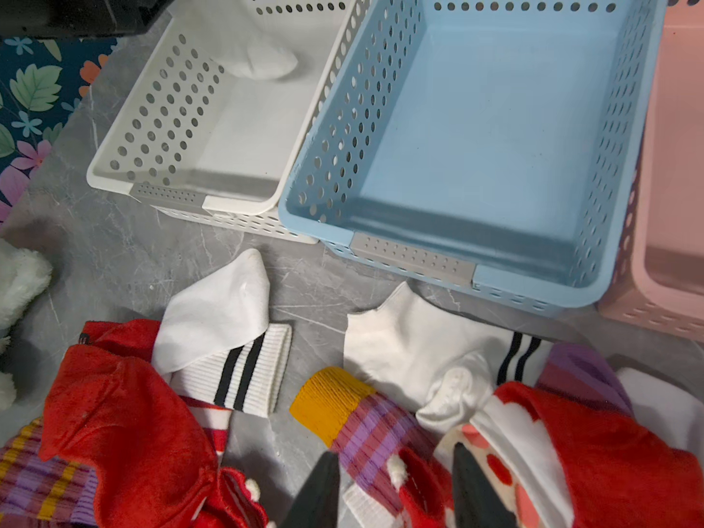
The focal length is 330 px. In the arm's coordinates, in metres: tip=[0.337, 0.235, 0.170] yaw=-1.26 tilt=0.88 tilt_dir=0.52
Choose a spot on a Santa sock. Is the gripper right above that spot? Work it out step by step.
Santa sock: pixel (121, 424)
Where the gripper would land: (436, 444)
Gap right in the image ≈ -0.226 m
Gap up in the image ≈ 0.010 m
Image right, in the arm's axes = (cos(yaw), sin(yaw)) = (cos(-1.26), sin(-1.26)) = (0.306, -0.952)
Image up, in the arm's axes = (-sin(yaw), cos(yaw)) = (0.952, 0.306)
Move = gap right × image right + gap up × image up = -0.226 × (0.306, -0.952) + 0.010 × (0.952, 0.306) = (-0.060, 0.218) m
New position = tip + move = (0.337, 0.235) + (-0.060, 0.218) = (0.277, 0.453) m
Length of the move = √((-0.060)² + 0.218²) = 0.226 m
Lined up (within 0.02 m)? 0.226 ≥ 0.02, so no
